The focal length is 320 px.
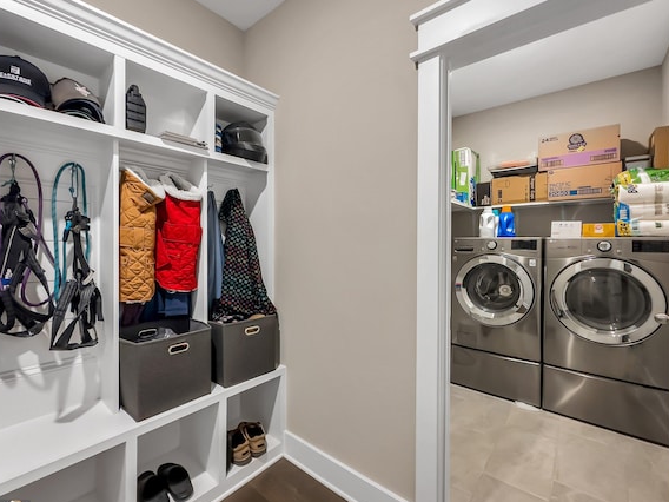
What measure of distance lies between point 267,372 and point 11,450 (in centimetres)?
104

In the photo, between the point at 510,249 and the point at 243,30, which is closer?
the point at 243,30

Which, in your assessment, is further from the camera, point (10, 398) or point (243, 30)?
point (243, 30)

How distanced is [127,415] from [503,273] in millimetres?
2731

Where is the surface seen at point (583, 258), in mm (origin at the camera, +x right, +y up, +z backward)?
(1752, -51, -2350)

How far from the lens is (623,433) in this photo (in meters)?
2.25

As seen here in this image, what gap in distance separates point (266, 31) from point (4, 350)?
2100 mm

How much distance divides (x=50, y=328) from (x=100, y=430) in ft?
1.65

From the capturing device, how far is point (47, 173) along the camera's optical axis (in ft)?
4.43

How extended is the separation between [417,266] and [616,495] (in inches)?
64.2

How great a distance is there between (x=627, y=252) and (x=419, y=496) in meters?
2.03

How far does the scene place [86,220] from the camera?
1379mm

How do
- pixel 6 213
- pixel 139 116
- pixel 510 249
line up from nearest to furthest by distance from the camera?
1. pixel 6 213
2. pixel 139 116
3. pixel 510 249

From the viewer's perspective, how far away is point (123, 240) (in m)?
1.36

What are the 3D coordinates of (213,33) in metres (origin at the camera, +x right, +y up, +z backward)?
(-0.74, 1.33, -1.92)

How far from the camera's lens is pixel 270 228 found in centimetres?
195

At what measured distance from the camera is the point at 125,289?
54.1 inches

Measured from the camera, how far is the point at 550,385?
2.51m

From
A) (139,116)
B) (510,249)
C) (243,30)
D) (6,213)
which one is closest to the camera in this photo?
(6,213)

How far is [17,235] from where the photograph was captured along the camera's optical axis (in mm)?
1181

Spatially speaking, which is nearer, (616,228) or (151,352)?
(151,352)

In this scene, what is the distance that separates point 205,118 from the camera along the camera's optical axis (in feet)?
5.36

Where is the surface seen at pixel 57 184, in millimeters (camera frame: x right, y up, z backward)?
(-1223, 294, -1369)
